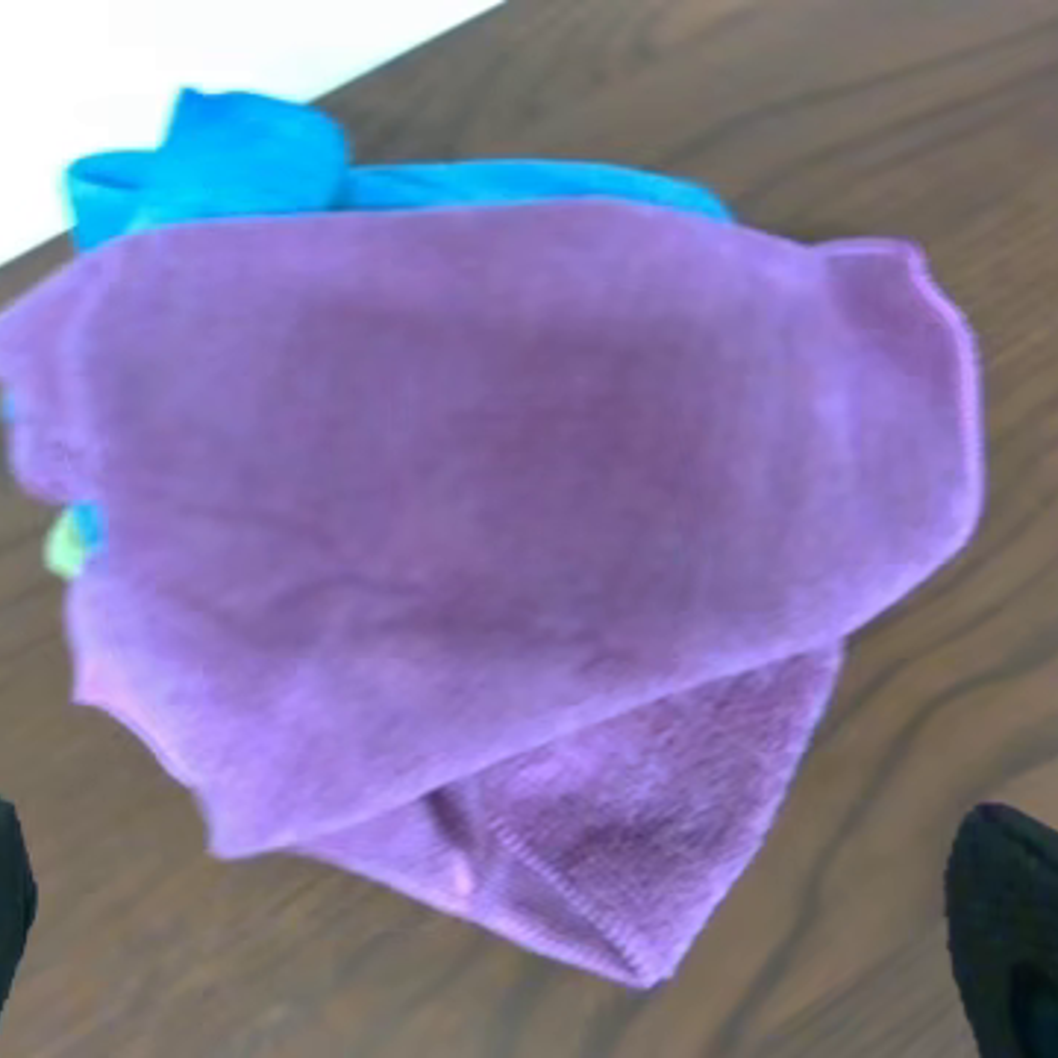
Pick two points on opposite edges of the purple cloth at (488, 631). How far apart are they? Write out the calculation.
True size ≈ 18.9 cm
Edges: (466, 210), (505, 934)
Size in pixels = √((505 − 466)² + (934 − 210)²) = 725 px
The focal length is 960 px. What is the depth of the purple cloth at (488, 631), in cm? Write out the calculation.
Depth = focal length × true size / size in pixels = 960 × 18.9 / 725 = 25.0 cm
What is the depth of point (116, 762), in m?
0.280
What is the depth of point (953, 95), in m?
0.332
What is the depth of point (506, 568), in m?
0.242
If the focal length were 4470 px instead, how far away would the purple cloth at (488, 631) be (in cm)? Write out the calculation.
Depth = focal length × true size / size in pixels = 4470 × 18.9 / 725 = 116.5 cm
